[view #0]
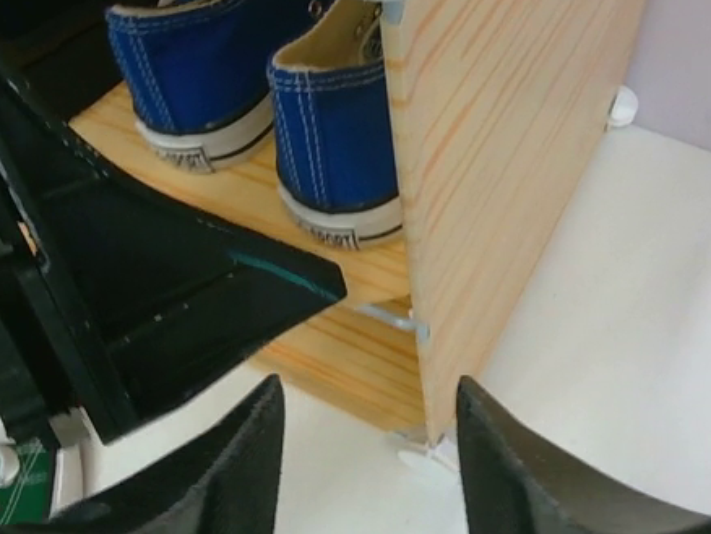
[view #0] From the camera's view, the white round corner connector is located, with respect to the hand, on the right.
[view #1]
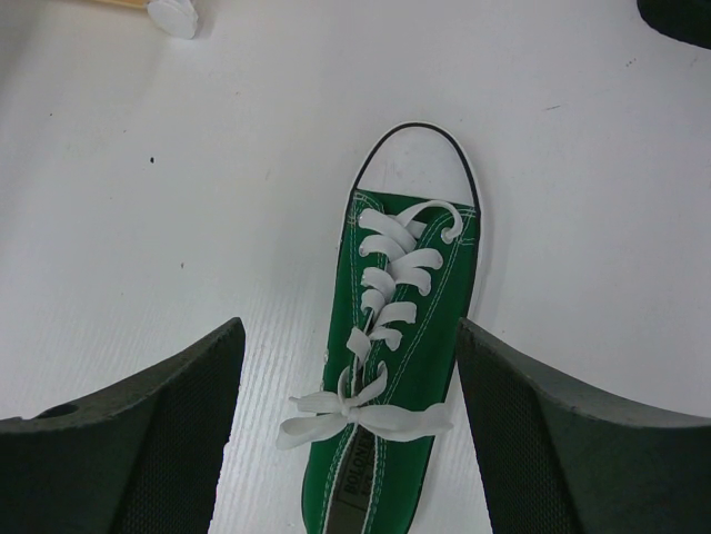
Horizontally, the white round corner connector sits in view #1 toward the left.
